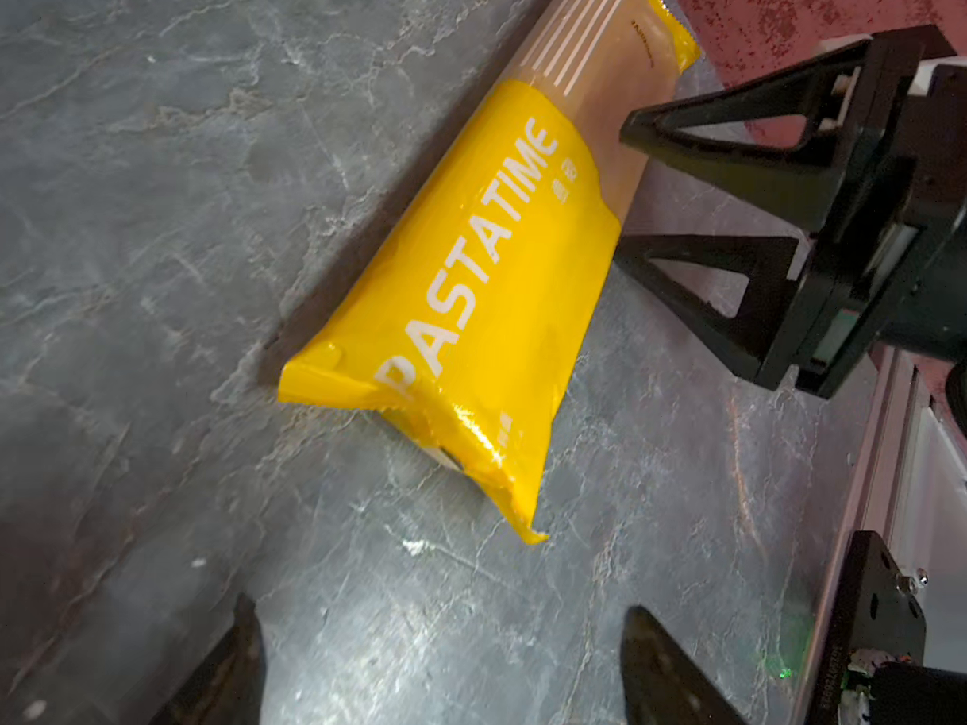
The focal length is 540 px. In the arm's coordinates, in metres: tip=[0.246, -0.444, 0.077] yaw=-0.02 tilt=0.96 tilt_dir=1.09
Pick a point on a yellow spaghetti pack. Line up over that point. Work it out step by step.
Yellow spaghetti pack: at (446, 346)
Going straight down, the gripper lands at: (306, 612)
Gap right in the image ~ 0.026 m
Gap up in the image ~ 0.068 m
Image right, in the arm's axes = (cos(yaw), sin(yaw)) = (cos(-0.02), sin(-0.02)) = (1.000, -0.020)
Image up, in the arm's axes = (-sin(yaw), cos(yaw)) = (0.020, 1.000)
Move = gap right * image right + gap up * image up = 0.026 * (1.000, -0.020) + 0.068 * (0.020, 1.000) = (0.027, 0.067) m
Goal = tip + move = (0.246, -0.444) + (0.027, 0.067) = (0.273, -0.377) m
Length of the move = sqrt(0.027**2 + 0.067**2) = 0.072 m
Lined up already (within 0.02 m)? 0.072 >= 0.02, so no
